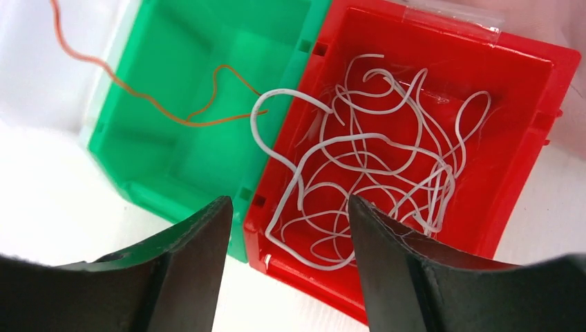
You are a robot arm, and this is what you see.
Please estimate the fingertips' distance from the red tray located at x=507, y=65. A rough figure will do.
133mm.

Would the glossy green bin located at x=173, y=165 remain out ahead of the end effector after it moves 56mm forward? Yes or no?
Yes.

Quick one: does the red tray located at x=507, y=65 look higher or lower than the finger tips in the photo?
Higher.

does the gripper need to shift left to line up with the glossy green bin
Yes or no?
Yes.

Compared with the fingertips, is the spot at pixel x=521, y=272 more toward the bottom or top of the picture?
Bottom.

